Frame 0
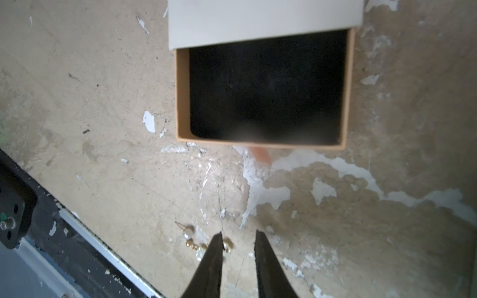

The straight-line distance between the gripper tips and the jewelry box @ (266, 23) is 107 millimeters.
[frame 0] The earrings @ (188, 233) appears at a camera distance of 135 millimeters.
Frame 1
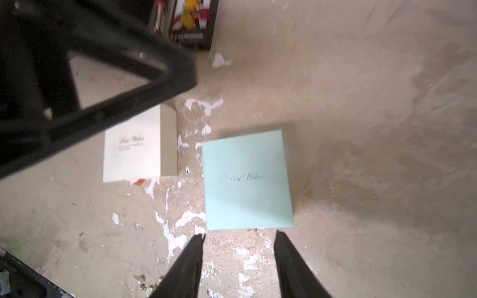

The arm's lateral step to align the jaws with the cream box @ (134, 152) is 136 millimeters to the left.
